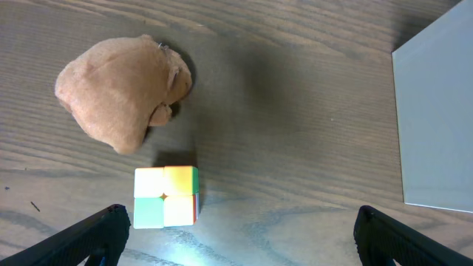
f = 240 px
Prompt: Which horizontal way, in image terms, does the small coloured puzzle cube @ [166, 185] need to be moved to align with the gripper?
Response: Right.

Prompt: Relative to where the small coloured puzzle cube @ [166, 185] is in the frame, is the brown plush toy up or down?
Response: Up.

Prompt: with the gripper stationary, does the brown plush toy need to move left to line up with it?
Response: Nope.

